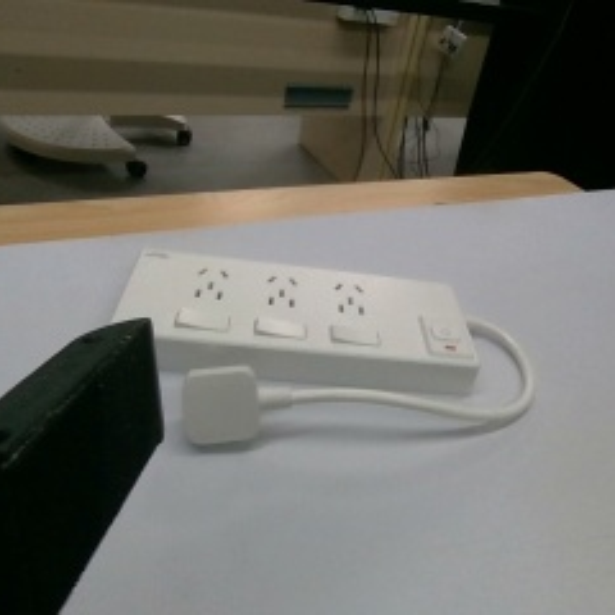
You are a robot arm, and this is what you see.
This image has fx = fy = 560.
Query: After rotating the image 360 degrees, is the plug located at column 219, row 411 on the right or left of the power strip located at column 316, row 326?
Result: Left.
Query: Which horizontal direction in the image must a gripper holding the power strip go to deliver it to the plug, left or right?
Result: Left.
